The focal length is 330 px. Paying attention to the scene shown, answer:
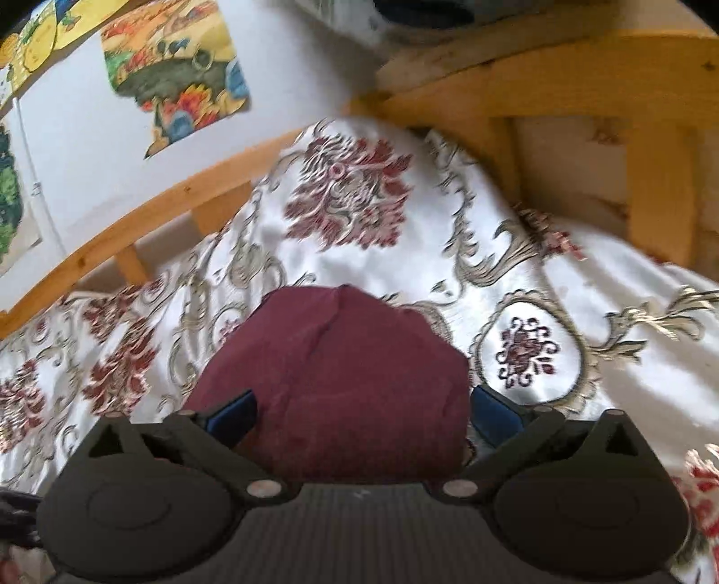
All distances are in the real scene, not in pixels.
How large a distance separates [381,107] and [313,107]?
0.498 ft

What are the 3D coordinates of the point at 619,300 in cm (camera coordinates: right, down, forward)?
(15.0, -0.7, 15.4)

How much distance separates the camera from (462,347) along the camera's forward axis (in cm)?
18.6

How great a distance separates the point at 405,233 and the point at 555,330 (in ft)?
0.674

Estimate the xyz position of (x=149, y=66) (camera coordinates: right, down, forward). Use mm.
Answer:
(-430, -492, 423)

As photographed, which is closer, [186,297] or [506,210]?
[506,210]

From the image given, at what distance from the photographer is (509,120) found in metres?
0.256

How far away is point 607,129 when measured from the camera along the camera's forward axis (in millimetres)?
164

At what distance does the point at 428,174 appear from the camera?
0.348m

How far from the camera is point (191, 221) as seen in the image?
1.810 ft

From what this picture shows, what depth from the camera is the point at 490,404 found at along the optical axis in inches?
4.28

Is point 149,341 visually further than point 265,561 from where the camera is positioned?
Yes

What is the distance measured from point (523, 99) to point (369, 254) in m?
0.200

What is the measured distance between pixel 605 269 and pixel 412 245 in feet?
0.578

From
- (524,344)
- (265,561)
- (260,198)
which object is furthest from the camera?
(260,198)

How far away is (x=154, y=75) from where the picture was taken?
43.7 centimetres

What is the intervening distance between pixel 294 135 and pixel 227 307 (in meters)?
0.346

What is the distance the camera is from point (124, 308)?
1.634ft

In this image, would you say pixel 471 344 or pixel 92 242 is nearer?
pixel 471 344

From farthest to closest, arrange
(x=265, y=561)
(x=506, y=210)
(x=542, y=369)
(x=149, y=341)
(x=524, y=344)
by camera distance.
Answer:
1. (x=149, y=341)
2. (x=506, y=210)
3. (x=524, y=344)
4. (x=542, y=369)
5. (x=265, y=561)

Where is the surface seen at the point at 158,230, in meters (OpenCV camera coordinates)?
(-0.396, -0.157, 0.541)

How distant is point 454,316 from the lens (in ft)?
0.704

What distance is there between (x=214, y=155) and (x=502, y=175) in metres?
0.530
